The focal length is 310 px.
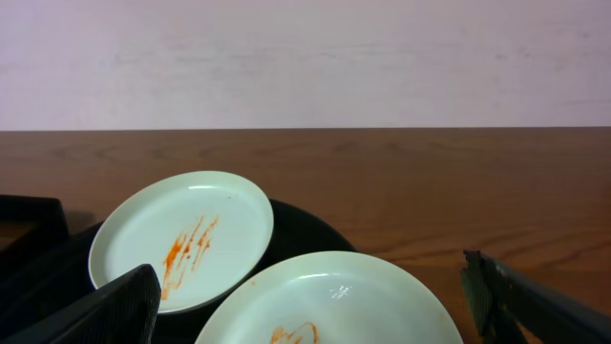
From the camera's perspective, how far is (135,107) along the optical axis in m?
0.63

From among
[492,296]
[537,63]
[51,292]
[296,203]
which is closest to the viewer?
[492,296]

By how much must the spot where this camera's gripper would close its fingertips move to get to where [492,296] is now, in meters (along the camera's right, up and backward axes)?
(0.051, 0.001, 0.013)

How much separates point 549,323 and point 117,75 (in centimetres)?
70.9

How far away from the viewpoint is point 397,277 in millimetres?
260

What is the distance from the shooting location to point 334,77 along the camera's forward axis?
571mm

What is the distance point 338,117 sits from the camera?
1.991 ft

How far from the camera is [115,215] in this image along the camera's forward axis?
34.0 centimetres

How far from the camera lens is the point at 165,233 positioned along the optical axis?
1.110 ft

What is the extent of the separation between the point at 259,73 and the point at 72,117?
0.42m

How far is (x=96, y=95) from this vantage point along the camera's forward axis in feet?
2.04

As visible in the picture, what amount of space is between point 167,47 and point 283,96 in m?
0.23

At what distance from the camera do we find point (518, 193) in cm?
40.7

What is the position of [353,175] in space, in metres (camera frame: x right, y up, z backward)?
(0.076, -0.007, -0.461)

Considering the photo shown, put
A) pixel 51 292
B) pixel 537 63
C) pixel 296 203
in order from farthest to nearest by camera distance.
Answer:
pixel 537 63 → pixel 296 203 → pixel 51 292

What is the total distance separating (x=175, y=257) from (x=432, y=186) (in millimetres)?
337

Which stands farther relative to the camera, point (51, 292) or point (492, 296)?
point (51, 292)

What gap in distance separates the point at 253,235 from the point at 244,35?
38.2cm

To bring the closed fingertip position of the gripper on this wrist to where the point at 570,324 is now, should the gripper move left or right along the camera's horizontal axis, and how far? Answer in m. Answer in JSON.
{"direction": "right", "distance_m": 0.051}

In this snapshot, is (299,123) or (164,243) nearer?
(164,243)

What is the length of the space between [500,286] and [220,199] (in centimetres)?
33.4

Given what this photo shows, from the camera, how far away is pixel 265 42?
1.804ft

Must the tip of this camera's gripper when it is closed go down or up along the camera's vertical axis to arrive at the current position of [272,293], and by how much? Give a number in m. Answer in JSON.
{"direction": "down", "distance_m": 0.071}

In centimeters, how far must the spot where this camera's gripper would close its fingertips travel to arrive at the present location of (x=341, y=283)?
19.2

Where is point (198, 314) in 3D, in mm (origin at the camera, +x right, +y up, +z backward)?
(-90, -125, -266)

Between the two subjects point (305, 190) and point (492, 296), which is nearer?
point (492, 296)

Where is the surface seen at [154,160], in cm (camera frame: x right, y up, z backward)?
(-25.6, 1.8, -53.2)
